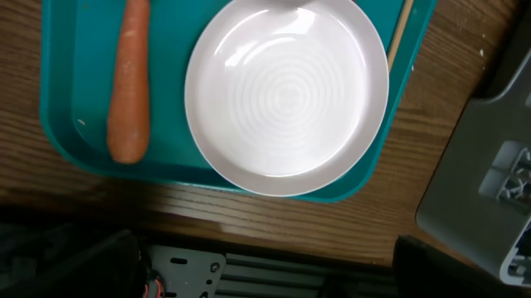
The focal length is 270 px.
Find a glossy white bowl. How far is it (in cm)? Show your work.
Pixel: (286, 88)
Endpoints: (185, 98), (387, 98)
Size in pixels = 387 - 185 = 202 px
Actual size ≈ 18.5 cm
Depth = focal length · actual size / size in pixels = 270 · 18.5 / 202 = 24.7 cm
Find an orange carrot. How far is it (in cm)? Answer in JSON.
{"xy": [128, 119], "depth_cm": 20.3}
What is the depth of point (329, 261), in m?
0.337
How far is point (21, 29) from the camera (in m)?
0.195
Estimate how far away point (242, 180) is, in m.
0.252
